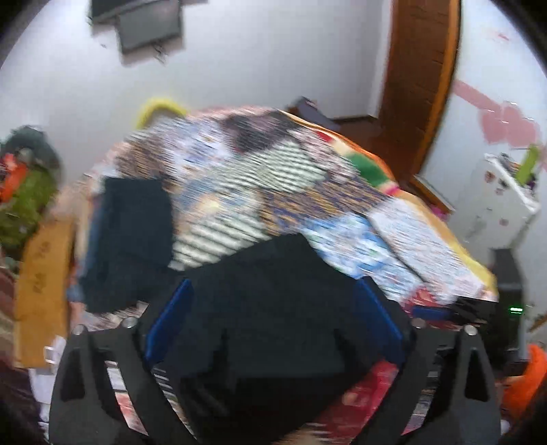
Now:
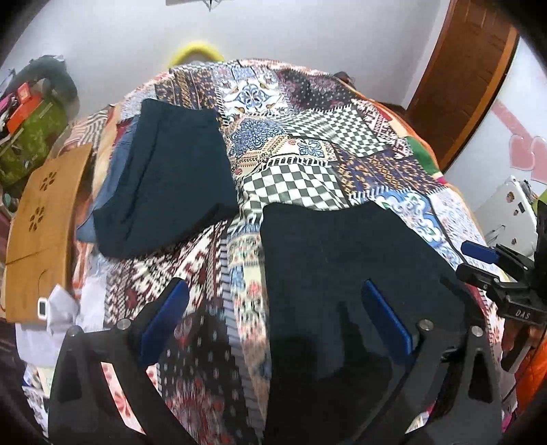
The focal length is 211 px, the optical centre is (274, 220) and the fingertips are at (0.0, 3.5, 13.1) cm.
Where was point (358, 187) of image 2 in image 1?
[282, 226]
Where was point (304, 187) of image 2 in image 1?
[224, 240]
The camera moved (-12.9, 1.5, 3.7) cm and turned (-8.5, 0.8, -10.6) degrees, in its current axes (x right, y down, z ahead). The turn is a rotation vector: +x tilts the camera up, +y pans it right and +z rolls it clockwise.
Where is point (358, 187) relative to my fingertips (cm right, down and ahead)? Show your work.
In image 1: (282, 226)
Lens distortion: too large to triangulate
Estimated depth ≈ 33.7 cm
Right of the camera ≈ 14.5 cm
Down from the camera ≈ -5.7 cm
Offset = (right, down, depth) − fingertips = (14.5, -5.7, 33.7) − (0.0, 3.5, 13.1) = (14.5, -9.2, 20.6) cm
Would closing now pinch that exact spot? no
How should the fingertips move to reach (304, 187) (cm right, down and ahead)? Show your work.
In image 1: (224, 240)
Lens distortion: small
With the camera's turn undone = (224, 240) rotated by (8.5, -0.8, 10.6) degrees = (221, 199)
Shift in x = 221 − 304 = -83 px
Pixels from centre = 221 − 274 = -53 px
Depth = (focal length × move right − pixels from centre × move ahead) / shift = (211 × (-12.9) − (-53) × 3.7) / (-83) = (-2721.9 − (-196.1)) / (-83) = -2525.8 / (-83) = 30.4 cm
Right of the camera ≈ 4.5 cm
Down from the camera ≈ -4.9 cm
Offset = (right, down, depth) − fingertips = (4.5, -4.9, 30.4) − (0.0, 3.5, 13.1) = (4.5, -8.4, 17.3) cm
Would closing now pinch that exact spot? no
